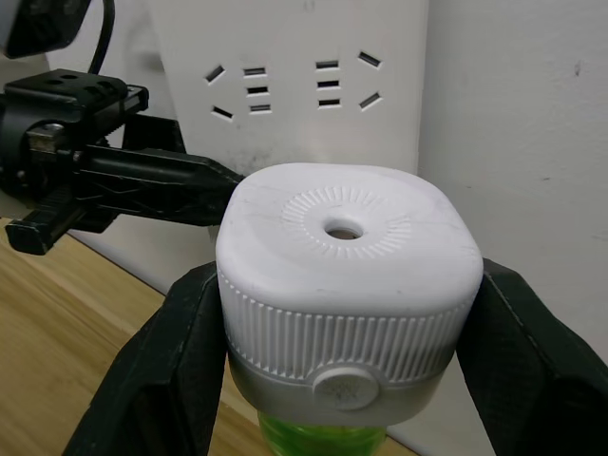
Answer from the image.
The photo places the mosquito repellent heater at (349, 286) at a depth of 2.6 inches.
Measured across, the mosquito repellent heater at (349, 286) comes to 2.0 inches.
